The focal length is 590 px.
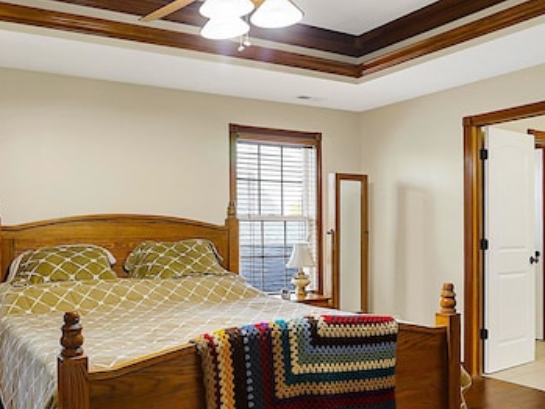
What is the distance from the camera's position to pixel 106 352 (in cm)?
238

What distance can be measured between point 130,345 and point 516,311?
3.74 m

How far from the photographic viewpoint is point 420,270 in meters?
5.30

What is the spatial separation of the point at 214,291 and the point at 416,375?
166cm

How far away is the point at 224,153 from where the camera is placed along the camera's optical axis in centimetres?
503

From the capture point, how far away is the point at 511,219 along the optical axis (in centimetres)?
507

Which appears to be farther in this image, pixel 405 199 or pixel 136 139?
pixel 405 199

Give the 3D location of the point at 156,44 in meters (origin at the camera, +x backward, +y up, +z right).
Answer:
(-3.76, 1.03, -0.75)

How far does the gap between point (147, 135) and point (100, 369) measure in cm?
284

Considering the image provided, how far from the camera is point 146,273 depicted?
416 cm

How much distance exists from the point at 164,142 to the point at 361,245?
2154 millimetres

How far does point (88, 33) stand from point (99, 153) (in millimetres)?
1114

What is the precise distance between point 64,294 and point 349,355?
1.93m

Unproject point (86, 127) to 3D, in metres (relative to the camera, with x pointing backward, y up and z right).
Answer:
(-4.35, 0.58, -1.41)

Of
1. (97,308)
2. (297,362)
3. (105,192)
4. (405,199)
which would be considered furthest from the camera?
(405,199)

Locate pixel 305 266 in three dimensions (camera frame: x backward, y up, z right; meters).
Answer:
(-4.77, -0.50, 0.26)

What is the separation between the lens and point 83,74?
14.0 feet

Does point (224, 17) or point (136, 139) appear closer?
point (224, 17)

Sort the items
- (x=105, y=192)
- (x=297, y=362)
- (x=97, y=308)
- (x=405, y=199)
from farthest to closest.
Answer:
(x=405, y=199) > (x=105, y=192) > (x=97, y=308) > (x=297, y=362)

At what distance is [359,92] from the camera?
16.7 ft

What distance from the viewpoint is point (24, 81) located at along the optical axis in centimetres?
411

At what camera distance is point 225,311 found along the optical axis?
3523mm

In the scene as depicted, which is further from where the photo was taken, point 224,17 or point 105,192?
point 105,192
